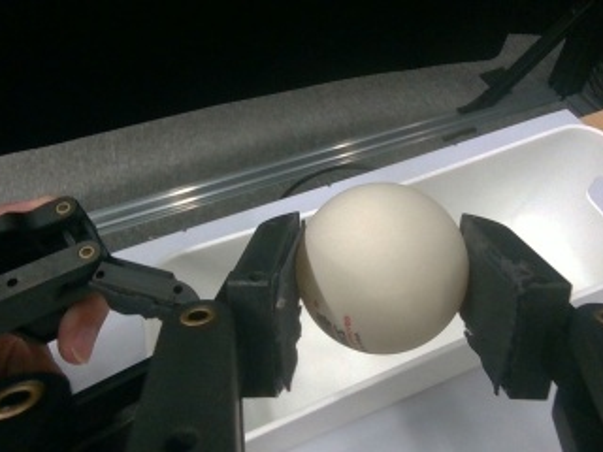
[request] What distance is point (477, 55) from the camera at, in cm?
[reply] 125.6
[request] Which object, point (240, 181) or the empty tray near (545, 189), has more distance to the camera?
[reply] point (240, 181)
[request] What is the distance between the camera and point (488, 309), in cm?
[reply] 7.9
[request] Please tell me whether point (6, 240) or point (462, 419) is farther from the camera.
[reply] point (462, 419)
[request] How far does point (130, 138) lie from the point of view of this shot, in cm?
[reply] 141.4
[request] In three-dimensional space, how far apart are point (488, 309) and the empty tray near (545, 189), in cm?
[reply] 24.2
